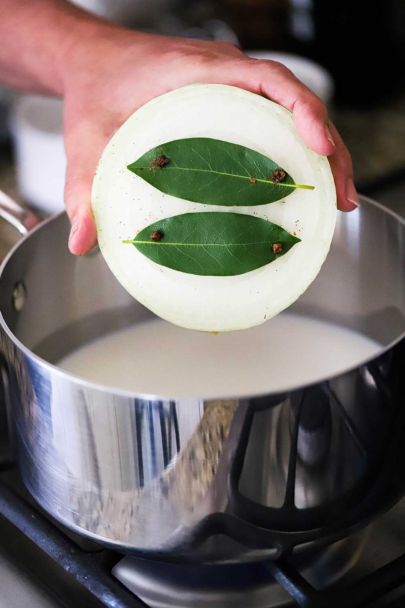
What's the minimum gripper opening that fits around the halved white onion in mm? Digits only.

97

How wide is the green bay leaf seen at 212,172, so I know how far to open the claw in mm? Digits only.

25

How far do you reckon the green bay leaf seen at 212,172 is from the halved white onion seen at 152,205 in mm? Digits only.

29

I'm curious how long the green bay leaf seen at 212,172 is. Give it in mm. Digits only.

73

